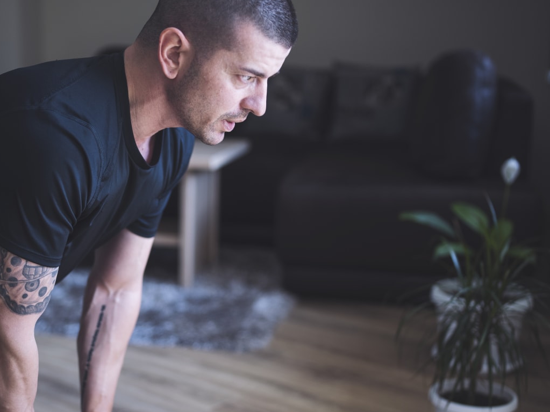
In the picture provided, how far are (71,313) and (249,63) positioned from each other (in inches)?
81.9

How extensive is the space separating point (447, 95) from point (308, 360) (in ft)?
4.22

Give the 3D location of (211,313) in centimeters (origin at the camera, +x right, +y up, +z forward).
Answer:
(-25, -43, 324)

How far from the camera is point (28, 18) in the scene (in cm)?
555

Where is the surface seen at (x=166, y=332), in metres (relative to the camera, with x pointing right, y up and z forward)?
(-0.40, -0.47, 3.00)

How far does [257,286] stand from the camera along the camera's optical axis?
364 cm

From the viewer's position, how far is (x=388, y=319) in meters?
3.32

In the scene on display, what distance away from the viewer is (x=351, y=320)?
3284 millimetres

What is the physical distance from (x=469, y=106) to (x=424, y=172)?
0.36 m

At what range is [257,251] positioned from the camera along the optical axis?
437 centimetres

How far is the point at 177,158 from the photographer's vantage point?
1.57 meters

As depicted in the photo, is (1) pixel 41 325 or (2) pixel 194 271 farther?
(2) pixel 194 271

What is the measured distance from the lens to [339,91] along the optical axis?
463cm

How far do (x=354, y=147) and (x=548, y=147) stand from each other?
1.14 meters

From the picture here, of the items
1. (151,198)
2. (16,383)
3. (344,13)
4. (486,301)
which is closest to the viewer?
(16,383)

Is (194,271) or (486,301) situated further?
(194,271)

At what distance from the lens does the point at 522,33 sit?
4.83m

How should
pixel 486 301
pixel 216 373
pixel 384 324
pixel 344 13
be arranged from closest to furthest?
pixel 486 301 < pixel 216 373 < pixel 384 324 < pixel 344 13

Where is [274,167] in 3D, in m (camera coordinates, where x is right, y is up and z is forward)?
(-0.01, 0.20, 4.24)

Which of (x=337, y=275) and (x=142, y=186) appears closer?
(x=142, y=186)

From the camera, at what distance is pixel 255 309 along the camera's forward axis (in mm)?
3309

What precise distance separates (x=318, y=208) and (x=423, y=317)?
61 cm

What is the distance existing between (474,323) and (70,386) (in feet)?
4.07
